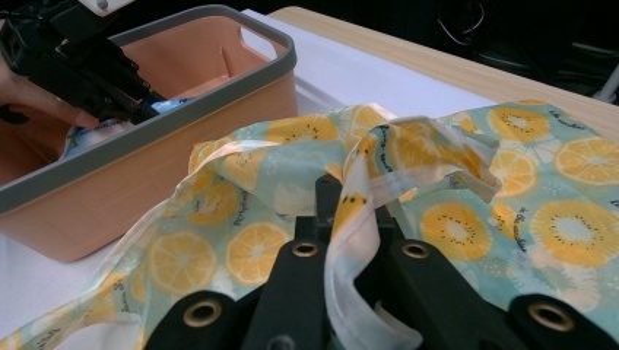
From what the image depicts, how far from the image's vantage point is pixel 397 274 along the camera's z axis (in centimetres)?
6.9

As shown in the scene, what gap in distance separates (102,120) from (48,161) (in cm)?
12.2

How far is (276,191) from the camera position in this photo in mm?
161

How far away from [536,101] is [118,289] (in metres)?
0.36

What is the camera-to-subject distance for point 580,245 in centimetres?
19.6

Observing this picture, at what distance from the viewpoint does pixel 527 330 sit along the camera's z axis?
0.171ft

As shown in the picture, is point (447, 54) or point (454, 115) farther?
point (447, 54)

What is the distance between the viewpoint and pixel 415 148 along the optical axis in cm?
11.1

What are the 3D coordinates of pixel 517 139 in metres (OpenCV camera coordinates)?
(0.172, -0.030, 0.259)

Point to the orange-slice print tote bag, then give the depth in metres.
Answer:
[511, 190], 0.235 metres

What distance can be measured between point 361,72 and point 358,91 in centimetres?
4.2

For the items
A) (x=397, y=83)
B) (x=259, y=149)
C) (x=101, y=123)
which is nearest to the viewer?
(x=259, y=149)

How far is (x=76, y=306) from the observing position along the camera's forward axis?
0.617ft

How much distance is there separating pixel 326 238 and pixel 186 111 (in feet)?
0.61

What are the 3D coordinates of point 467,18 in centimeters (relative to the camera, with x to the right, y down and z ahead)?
(68.9, -68.1, 135.6)

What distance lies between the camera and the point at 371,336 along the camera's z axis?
2.43 inches

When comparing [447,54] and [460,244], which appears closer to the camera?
[460,244]

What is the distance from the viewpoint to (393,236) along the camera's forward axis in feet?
0.27
